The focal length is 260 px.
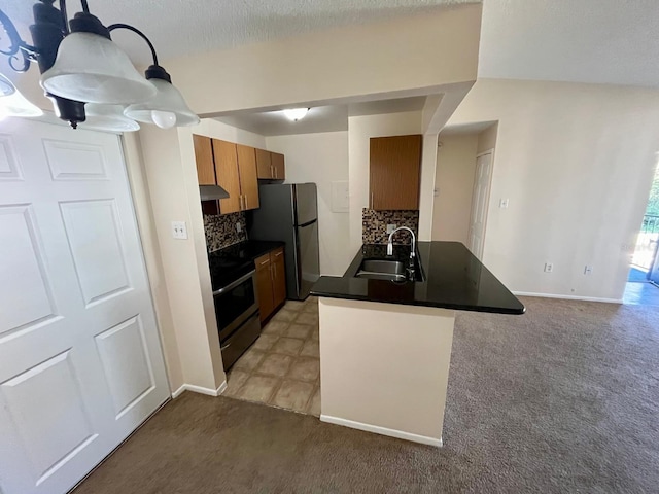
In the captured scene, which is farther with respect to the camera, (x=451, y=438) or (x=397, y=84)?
(x=451, y=438)

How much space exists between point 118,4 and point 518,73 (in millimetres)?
3482

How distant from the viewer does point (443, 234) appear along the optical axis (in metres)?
4.43

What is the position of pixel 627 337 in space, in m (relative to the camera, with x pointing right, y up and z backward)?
(3.03, -0.91, -2.68)

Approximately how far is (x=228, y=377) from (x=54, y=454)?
105 cm

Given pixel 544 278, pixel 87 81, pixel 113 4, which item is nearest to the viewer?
pixel 87 81

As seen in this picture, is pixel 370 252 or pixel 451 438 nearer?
pixel 451 438

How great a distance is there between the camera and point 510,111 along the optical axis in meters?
3.18

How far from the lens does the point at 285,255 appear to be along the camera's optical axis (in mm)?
3504

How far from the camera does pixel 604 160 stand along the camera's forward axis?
310 cm

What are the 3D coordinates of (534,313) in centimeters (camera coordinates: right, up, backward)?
(246, -80, -316)

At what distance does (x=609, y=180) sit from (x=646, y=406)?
8.29 ft

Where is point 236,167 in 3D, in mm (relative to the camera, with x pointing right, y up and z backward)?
(-980, 839, -2771)

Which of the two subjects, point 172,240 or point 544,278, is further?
point 544,278

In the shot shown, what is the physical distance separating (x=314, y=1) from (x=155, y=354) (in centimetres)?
229

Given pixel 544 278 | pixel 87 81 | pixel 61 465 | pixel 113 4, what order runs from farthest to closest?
pixel 544 278 > pixel 61 465 > pixel 113 4 > pixel 87 81

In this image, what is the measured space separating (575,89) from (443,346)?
3523 mm

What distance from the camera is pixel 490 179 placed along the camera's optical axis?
343 centimetres

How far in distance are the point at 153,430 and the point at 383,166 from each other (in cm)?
289

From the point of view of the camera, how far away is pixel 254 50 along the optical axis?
139cm

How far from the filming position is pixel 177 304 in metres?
1.94

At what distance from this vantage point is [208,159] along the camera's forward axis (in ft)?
7.78

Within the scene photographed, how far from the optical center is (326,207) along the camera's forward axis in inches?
163
